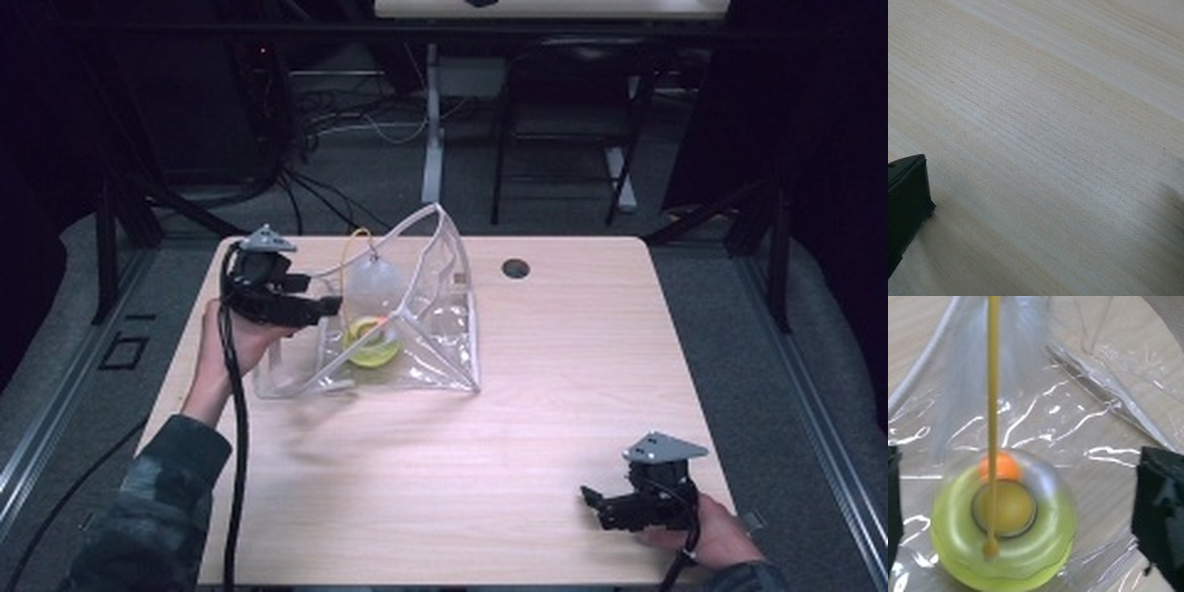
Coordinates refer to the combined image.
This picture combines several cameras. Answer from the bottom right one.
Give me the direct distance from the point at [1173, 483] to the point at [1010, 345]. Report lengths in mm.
About 309 millimeters
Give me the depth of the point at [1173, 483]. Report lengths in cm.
About 9.2 centimeters
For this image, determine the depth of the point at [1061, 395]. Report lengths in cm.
About 36.3 centimeters
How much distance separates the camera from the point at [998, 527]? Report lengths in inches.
About 9.1 inches
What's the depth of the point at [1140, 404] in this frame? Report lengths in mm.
About 363 millimeters
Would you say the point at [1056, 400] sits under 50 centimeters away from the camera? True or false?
True
